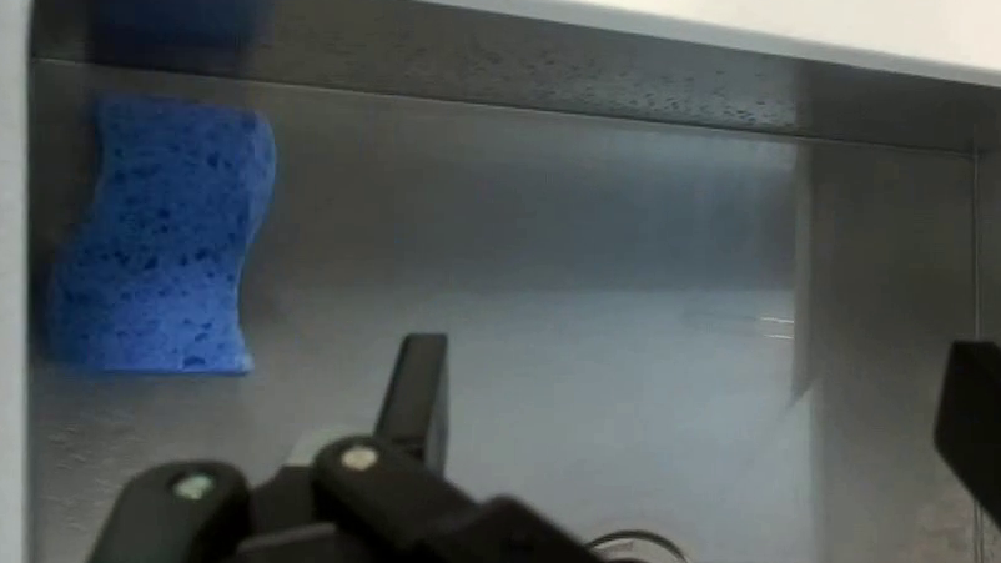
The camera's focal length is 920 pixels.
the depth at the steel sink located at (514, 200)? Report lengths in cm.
47.2cm
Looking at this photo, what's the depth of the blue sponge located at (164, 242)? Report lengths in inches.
14.7in
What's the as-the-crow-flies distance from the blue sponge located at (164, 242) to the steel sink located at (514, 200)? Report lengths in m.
0.175m
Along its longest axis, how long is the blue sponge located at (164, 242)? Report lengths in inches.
4.4in
